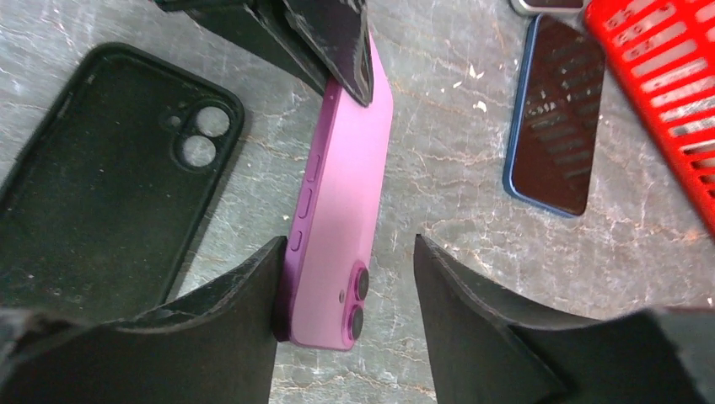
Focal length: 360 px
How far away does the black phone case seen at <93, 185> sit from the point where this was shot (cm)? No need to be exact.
17
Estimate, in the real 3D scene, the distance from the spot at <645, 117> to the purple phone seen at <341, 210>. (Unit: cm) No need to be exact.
29
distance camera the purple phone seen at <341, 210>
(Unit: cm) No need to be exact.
15
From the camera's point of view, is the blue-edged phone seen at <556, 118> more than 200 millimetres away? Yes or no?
yes
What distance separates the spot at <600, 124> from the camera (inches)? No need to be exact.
11
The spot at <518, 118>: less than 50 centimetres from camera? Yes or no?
yes
